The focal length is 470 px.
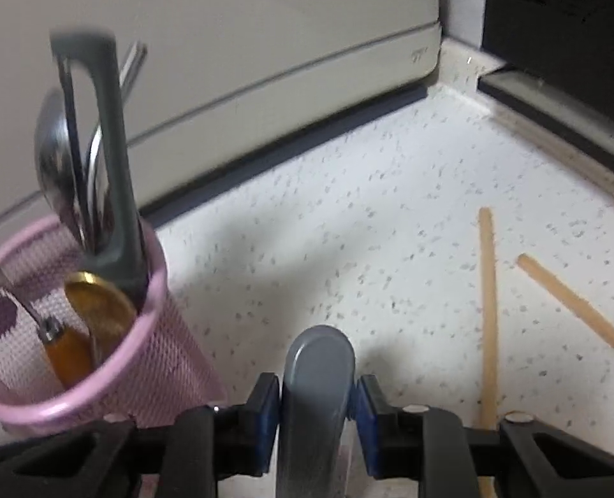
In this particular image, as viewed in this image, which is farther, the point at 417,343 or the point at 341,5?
the point at 341,5

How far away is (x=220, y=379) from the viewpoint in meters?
0.22

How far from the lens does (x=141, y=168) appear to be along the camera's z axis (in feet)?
0.89

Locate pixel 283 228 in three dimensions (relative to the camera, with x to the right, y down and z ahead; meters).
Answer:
(-0.014, -0.012, 0.286)

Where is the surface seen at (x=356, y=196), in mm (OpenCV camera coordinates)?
(31, -33, 299)

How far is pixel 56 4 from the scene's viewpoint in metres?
0.18

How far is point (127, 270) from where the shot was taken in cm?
13.4

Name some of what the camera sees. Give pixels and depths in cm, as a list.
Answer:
- basket (72, 354): 14.9 cm
- grey-handled utensil (317, 386): 13.6 cm

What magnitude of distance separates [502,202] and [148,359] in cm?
23.3

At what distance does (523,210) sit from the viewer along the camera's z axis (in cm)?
27.6

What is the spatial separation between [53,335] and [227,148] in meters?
0.18

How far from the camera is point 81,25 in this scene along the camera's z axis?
0.20 m

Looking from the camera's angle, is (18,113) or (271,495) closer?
(271,495)

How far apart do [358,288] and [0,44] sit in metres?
0.22

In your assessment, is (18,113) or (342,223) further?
(342,223)

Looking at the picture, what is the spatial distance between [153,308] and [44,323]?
4.8cm

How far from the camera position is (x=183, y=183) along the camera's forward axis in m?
0.30

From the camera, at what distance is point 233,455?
0.09 metres
